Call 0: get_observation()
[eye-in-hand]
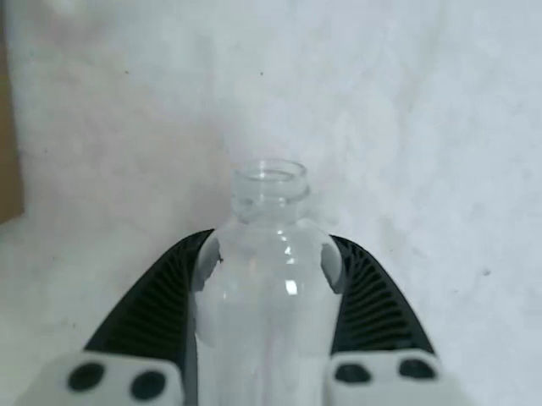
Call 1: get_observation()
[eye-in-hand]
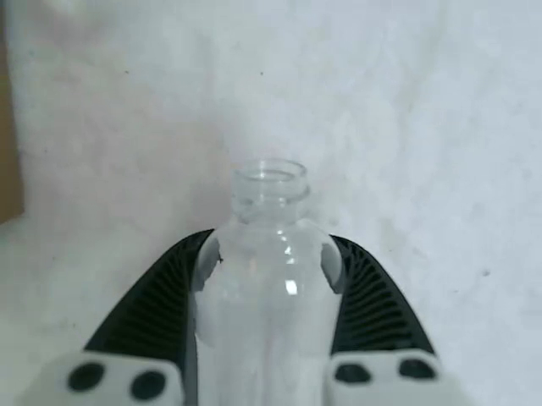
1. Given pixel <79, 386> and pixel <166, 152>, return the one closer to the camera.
pixel <79, 386>
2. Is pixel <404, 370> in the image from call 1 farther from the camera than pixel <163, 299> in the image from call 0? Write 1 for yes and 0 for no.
0
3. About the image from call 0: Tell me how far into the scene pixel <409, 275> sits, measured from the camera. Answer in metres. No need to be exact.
0.15
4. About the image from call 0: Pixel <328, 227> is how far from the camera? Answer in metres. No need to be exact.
0.14
